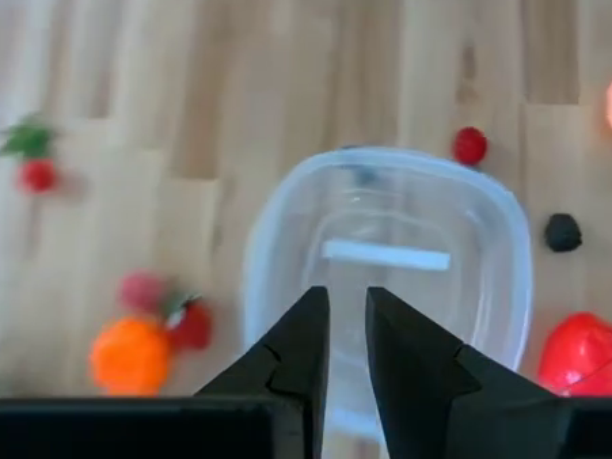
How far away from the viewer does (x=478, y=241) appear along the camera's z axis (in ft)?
1.02

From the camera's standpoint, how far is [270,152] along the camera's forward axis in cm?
33.1

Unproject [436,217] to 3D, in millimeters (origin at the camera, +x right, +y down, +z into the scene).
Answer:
(94, -8, 315)

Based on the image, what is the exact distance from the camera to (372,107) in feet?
1.09

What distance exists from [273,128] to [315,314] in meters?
0.27

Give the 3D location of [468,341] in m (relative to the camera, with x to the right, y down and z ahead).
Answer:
(0.113, 0.078, 0.301)

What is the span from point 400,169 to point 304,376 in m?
0.28

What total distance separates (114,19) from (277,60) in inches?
5.49

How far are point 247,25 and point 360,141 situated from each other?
0.13 m

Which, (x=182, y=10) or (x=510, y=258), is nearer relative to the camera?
(x=510, y=258)

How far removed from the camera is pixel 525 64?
0.33 m

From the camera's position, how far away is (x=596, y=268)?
30.2 centimetres

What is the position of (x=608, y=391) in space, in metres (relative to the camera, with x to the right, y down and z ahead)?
(0.178, 0.095, 0.251)

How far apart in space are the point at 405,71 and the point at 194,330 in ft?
0.81

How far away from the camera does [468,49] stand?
33.2 cm

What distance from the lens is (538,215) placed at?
311 millimetres

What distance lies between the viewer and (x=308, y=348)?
0.07 metres

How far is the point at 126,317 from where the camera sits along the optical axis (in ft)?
1.05

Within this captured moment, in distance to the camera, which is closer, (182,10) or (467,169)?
(467,169)

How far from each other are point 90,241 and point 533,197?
12.93 inches

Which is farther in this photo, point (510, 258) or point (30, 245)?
point (30, 245)
